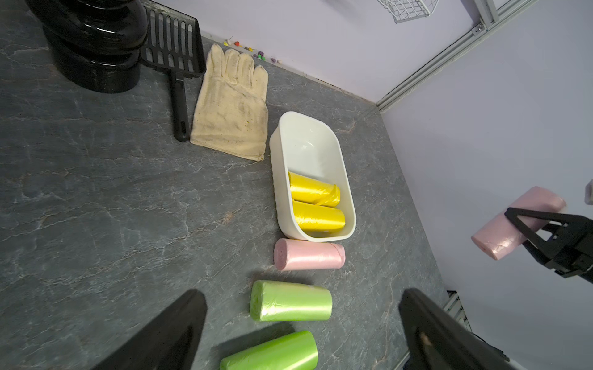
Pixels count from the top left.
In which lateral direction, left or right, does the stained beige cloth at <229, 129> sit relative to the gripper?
left

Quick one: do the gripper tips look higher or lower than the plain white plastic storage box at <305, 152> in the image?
lower

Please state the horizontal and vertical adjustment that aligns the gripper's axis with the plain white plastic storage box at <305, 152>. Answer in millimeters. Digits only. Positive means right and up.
(18, -76)

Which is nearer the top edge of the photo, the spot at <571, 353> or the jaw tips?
the jaw tips

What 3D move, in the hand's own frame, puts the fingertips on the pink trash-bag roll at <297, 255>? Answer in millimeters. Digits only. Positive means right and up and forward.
(-1, -163, 190)

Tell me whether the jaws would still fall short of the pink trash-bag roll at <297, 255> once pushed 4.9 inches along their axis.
yes

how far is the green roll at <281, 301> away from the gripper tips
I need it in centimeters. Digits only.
23.2

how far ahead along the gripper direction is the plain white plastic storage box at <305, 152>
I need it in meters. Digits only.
0.414

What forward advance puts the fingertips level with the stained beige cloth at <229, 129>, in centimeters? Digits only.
32.7

